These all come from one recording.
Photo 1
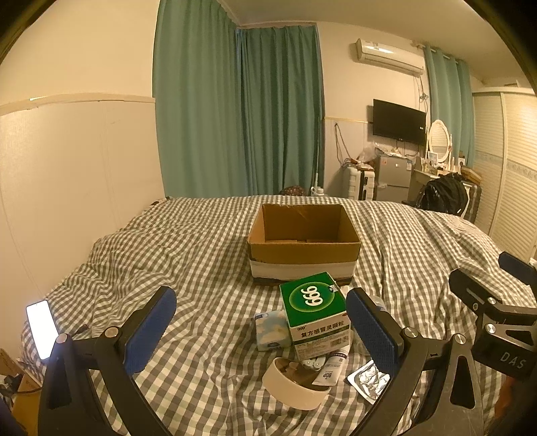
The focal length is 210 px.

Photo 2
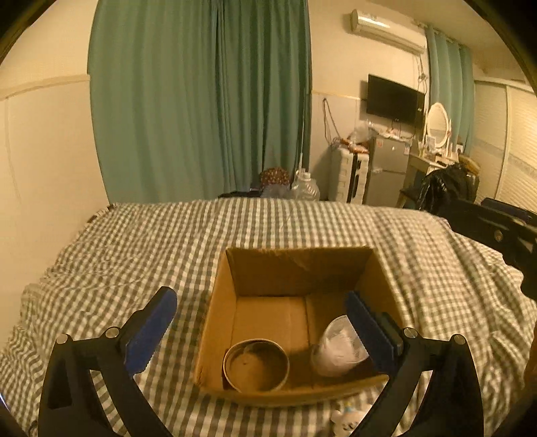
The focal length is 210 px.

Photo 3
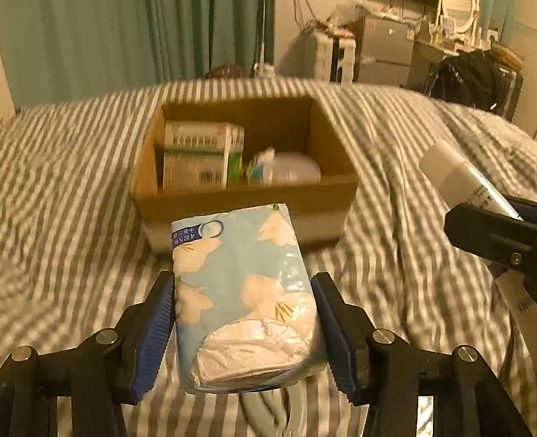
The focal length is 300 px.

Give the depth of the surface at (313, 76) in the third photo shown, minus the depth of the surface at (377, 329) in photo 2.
1.69 metres
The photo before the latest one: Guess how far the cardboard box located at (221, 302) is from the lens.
0.24 metres
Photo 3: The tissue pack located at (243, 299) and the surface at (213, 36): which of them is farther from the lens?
the surface at (213, 36)
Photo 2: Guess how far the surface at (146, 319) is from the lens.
0.07 metres
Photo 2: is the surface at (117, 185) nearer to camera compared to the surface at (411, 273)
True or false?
false
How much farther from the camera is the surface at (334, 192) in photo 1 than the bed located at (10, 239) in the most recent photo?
2.02 metres
